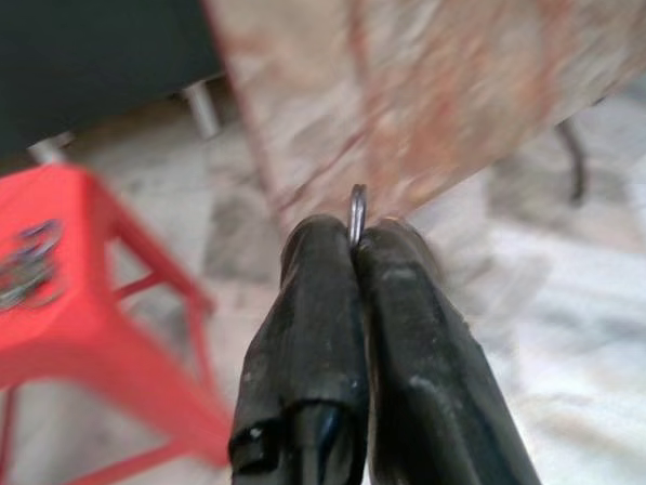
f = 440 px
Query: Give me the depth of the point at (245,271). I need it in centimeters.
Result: about 97.2 cm
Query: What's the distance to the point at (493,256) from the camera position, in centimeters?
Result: about 91.3 cm
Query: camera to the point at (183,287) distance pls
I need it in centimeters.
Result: about 81.8 cm
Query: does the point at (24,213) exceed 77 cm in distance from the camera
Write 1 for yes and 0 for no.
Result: 0
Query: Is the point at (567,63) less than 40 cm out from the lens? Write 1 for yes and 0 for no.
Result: 0
